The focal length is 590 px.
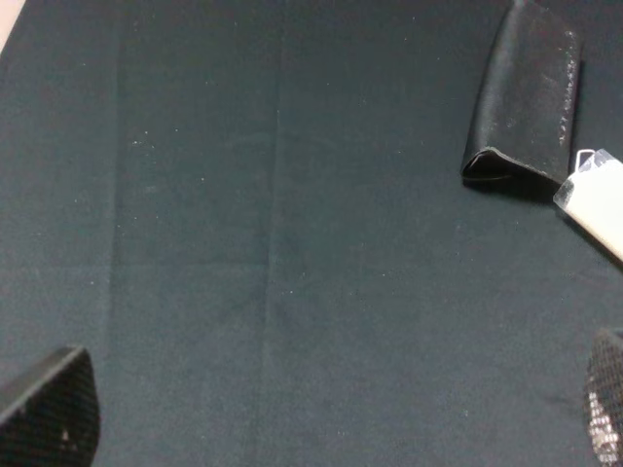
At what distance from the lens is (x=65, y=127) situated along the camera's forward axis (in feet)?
1.515

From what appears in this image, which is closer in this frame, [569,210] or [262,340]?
[262,340]

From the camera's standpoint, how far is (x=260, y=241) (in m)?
0.413

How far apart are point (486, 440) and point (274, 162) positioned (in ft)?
0.791

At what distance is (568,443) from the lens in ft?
1.140

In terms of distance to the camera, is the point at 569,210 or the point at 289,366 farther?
the point at 569,210

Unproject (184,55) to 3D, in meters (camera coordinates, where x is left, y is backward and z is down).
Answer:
(0.108, -0.512, -0.150)

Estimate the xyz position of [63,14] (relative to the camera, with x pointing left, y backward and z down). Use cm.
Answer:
(22.1, -53.4, -19.4)

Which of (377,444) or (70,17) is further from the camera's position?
(70,17)

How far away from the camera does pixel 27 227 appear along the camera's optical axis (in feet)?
1.352

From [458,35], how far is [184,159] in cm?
27.4

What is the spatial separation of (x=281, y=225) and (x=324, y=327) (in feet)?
0.273

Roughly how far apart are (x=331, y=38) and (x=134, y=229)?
250 mm

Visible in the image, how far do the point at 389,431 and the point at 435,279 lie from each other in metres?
0.108

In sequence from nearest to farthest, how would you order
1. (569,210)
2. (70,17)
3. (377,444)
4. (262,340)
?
(377,444) < (262,340) < (569,210) < (70,17)

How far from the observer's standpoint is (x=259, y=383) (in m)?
0.359

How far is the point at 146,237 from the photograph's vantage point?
0.411 m

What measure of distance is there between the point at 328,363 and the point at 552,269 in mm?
171

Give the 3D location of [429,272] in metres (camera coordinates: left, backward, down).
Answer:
(-0.081, -0.405, 0.029)

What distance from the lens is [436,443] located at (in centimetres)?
34.4

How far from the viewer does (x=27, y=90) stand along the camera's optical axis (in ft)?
1.579

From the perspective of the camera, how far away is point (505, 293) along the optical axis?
1.311 ft

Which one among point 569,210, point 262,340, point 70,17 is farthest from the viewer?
point 70,17
